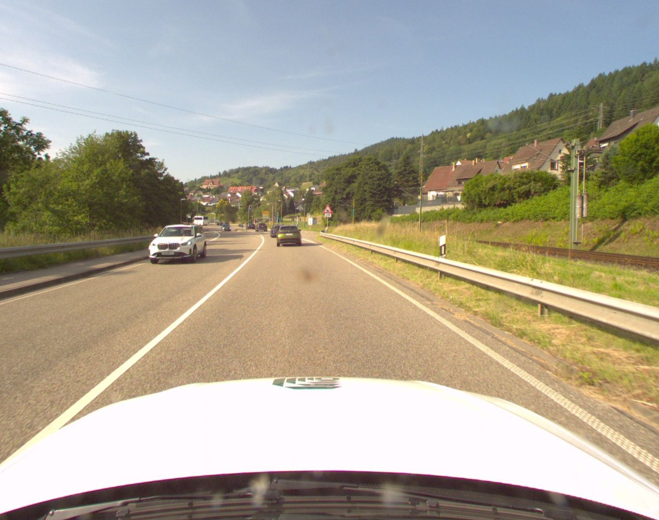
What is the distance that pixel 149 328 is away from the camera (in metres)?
6.03

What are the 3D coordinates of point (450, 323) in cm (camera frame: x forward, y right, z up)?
(630, 175, -91)

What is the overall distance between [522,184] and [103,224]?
1781 inches

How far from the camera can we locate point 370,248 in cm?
1806

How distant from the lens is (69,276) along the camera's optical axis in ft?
38.6

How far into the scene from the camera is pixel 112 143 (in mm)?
43426

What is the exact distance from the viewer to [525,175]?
5018cm

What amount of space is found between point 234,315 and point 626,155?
38851 millimetres

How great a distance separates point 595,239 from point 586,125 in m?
19.9

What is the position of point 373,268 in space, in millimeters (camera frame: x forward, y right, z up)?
(13992, 1407, -253)

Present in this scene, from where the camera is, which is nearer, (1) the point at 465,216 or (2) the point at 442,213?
(1) the point at 465,216

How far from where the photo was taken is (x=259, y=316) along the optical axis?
6878 mm

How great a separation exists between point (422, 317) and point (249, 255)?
14.2 metres

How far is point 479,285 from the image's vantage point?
818 centimetres

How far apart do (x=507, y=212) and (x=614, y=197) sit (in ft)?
46.4

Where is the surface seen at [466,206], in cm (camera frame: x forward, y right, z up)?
(6526, 2110, 838)

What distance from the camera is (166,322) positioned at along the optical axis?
6.42 m

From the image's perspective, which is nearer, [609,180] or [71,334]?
[71,334]

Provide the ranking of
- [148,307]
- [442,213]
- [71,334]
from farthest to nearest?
[442,213]
[148,307]
[71,334]

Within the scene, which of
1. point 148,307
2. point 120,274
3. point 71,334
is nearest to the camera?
point 71,334

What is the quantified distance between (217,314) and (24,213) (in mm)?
45069

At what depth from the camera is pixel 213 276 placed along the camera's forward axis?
12.3 meters

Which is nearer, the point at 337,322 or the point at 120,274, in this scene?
the point at 337,322
